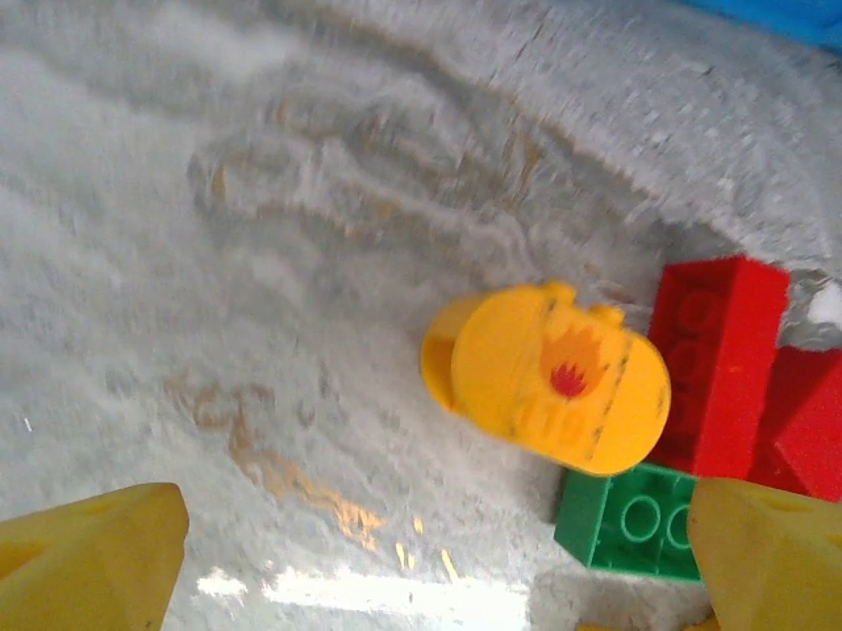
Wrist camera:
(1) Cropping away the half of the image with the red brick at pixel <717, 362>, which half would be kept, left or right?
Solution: Left.
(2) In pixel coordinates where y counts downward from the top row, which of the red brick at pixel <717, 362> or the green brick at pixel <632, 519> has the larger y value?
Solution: The green brick.
